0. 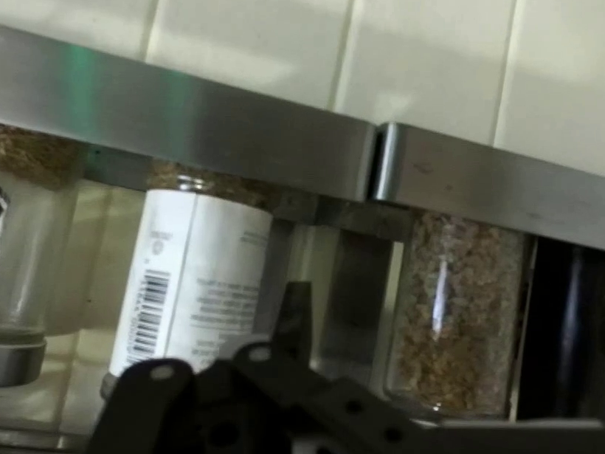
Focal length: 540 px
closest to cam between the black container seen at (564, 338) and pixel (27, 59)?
pixel (27, 59)
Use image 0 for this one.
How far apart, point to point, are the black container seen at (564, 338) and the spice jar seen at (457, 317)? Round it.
~0.06 m
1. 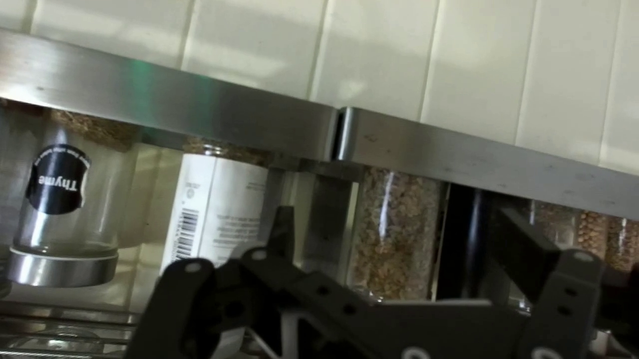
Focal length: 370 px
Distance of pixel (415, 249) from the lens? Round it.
~0.17 m
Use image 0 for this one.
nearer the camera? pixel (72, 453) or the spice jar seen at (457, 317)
the spice jar seen at (457, 317)
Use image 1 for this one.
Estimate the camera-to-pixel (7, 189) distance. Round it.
~0.17 m
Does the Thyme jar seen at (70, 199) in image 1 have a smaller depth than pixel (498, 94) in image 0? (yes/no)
yes
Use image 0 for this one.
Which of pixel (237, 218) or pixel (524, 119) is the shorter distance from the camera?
pixel (237, 218)
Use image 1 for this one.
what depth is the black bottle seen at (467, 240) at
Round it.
~0.21 m
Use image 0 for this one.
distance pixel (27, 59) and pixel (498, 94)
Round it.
~0.21 m
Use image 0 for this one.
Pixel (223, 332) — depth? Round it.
~0.16 m
